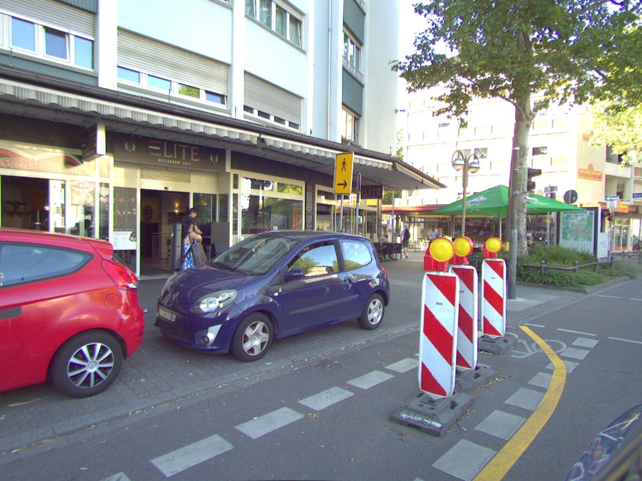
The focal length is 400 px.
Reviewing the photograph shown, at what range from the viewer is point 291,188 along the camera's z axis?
45.5 ft

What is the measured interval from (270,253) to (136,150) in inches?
232

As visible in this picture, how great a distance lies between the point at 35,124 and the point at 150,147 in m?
2.35

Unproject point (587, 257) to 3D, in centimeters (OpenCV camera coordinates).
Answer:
(915, 55, 1448)

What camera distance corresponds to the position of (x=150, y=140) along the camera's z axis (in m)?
9.33

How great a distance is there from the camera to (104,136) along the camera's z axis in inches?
290

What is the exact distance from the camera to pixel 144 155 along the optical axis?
9268mm

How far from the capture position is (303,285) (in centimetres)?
515

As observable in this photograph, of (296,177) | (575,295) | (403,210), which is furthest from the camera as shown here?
(403,210)

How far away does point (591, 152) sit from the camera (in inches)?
1240

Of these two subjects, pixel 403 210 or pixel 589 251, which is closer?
pixel 589 251

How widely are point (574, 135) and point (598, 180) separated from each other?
14.6 ft

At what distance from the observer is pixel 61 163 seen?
8.06 m

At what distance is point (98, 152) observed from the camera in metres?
7.27

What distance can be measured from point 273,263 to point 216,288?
797mm

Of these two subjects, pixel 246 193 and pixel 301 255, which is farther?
pixel 246 193

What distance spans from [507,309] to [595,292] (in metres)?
4.02

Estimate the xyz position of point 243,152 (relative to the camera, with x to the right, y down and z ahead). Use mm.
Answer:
(-2238, -2449, 11318)

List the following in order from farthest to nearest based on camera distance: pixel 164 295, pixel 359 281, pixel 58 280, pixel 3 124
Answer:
1. pixel 3 124
2. pixel 359 281
3. pixel 164 295
4. pixel 58 280

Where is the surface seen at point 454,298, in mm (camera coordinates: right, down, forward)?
(2947, 1251, 9135)

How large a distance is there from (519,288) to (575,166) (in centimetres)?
2451

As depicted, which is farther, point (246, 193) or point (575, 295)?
point (246, 193)

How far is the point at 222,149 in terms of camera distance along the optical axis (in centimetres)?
1081
